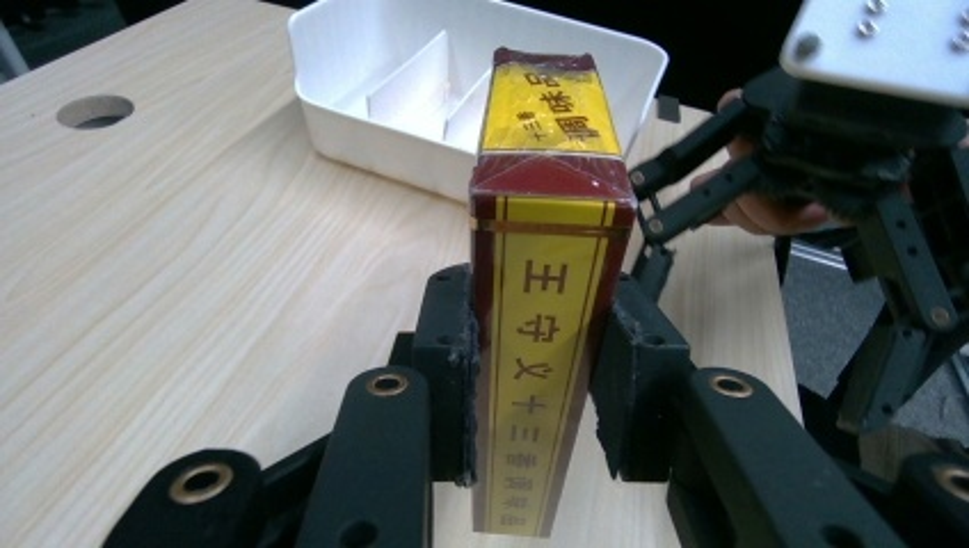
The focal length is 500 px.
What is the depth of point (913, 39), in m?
0.138
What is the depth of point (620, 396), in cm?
8.0
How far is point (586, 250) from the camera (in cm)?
7.7
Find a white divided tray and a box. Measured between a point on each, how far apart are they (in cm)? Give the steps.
White divided tray: pixel (421, 74), depth: about 37.6 cm
Box: pixel (554, 199), depth: about 7.2 cm
Difference across the image: about 15.3 cm
Depth difference = 37.6 - 7.2 = 30.4 cm
Total distance = sqrt(difference across the image^2 + depth difference^2) = sqrt(15.3^2 + 30.4^2) = 34.0 cm
